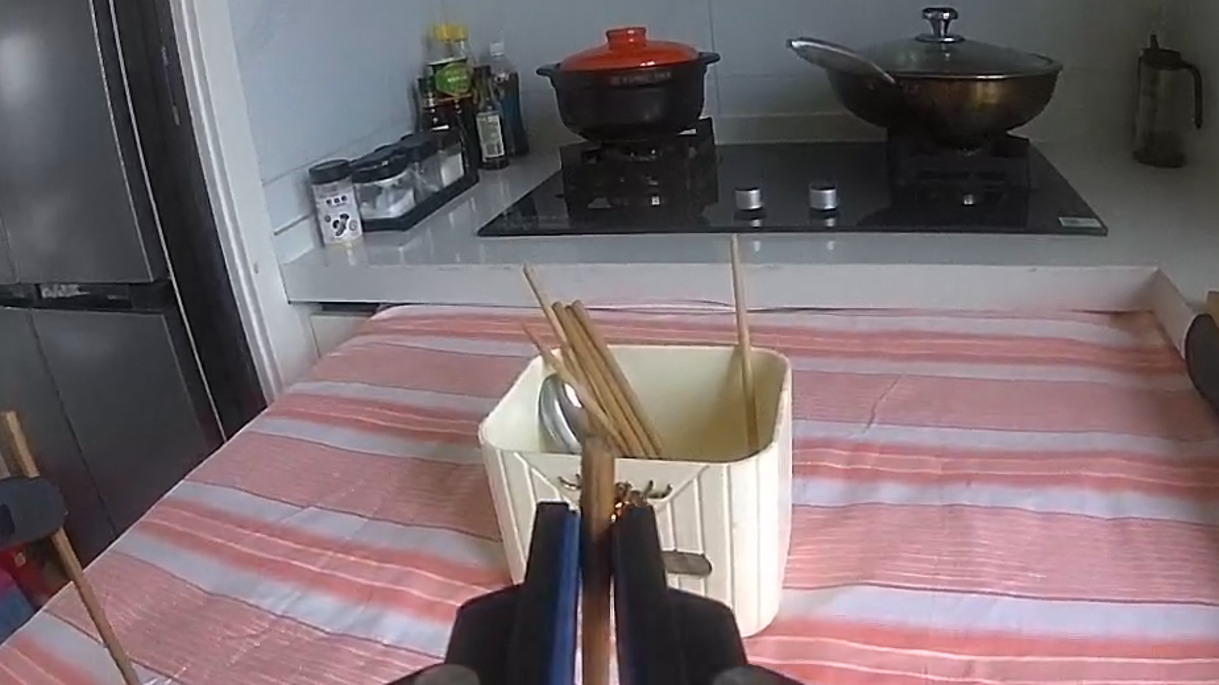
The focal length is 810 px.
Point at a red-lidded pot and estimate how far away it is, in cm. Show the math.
Location: (637, 86)
Edge pixels: (553, 88), (703, 77)
Span in pixels = sqrt((703 - 553)^2 + (88 - 77)^2) = 150 px
Actual span: about 20.2 cm
Distance = focal length * actual span / span in pixels = 810 * 20.2 / 150 = 109.1 cm
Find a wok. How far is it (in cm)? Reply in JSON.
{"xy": [958, 91], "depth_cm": 83.7}
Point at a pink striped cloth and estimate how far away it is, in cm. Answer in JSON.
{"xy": [1032, 538], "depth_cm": 44.9}
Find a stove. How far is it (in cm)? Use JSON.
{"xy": [687, 181], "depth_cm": 105.8}
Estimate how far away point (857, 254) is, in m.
0.795
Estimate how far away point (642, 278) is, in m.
0.847
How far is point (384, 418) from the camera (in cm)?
71.3
